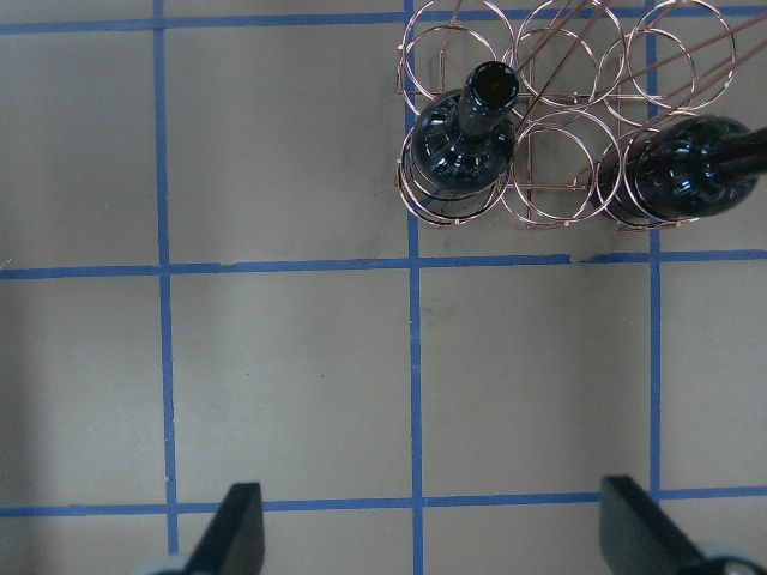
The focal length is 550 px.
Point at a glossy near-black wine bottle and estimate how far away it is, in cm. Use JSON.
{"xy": [464, 131], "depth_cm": 33.9}
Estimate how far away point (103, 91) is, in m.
0.535
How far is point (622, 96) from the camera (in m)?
0.539
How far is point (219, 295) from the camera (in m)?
0.543
